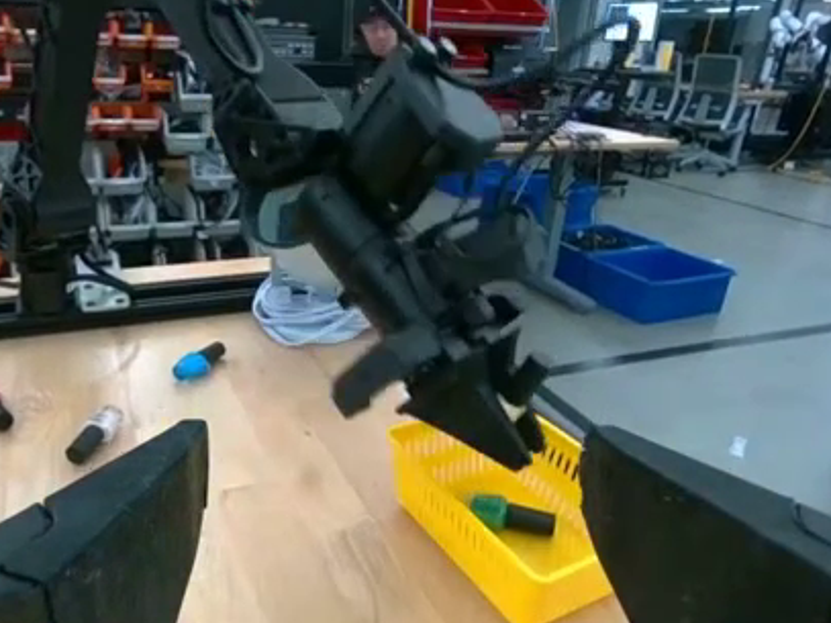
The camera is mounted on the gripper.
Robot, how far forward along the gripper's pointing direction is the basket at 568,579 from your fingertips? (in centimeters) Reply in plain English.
The remaining forward travel before the fingers are even with the basket at 568,579 is 18.2 centimeters.
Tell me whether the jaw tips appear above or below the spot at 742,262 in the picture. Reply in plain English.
In the picture, the jaw tips are below the spot at 742,262.
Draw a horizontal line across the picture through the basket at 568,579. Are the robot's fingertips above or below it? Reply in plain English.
The robot's fingertips appear above the basket at 568,579 in the picture.
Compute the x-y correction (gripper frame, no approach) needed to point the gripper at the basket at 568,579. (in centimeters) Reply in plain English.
The alignment correction needed for the basket at 568,579 in the gripper's own frame is 11.7 centimeters to the right and 18.5 centimeters down.
